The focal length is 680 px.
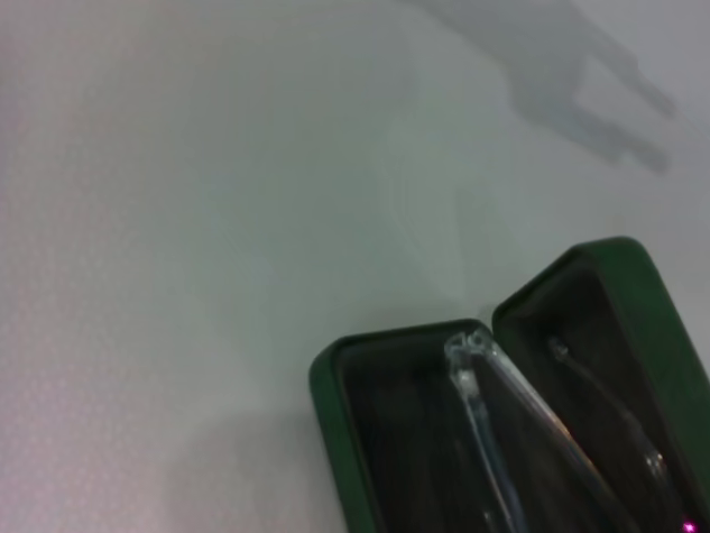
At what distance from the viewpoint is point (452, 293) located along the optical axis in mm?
229

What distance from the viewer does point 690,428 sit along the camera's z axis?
0.14 meters

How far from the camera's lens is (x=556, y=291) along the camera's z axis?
0.17 meters

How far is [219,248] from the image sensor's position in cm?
19.7

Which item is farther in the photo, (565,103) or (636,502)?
(565,103)

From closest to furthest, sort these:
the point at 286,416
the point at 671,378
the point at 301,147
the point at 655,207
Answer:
1. the point at 671,378
2. the point at 286,416
3. the point at 301,147
4. the point at 655,207

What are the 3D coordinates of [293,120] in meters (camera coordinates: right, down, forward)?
(-0.021, -0.049, 0.231)

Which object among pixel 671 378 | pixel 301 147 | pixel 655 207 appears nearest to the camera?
pixel 671 378

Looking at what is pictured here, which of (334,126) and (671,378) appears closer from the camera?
(671,378)

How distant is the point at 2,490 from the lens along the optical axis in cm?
14.9

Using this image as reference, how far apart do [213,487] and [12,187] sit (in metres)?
0.09

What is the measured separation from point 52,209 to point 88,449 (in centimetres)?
6.3

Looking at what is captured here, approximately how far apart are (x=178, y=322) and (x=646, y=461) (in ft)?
0.39

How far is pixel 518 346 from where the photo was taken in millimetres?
189

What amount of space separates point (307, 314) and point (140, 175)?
0.205ft

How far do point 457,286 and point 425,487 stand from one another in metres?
0.07

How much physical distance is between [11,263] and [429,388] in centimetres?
11.4

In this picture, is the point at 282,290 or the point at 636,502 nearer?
the point at 636,502

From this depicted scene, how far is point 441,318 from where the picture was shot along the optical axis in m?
0.22

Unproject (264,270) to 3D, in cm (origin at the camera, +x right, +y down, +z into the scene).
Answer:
(-2.7, 0.1, 20.1)

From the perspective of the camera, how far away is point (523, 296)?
0.18 metres

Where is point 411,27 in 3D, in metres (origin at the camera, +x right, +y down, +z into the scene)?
(0.023, -0.098, 0.281)

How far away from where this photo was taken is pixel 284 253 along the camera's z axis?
206 millimetres
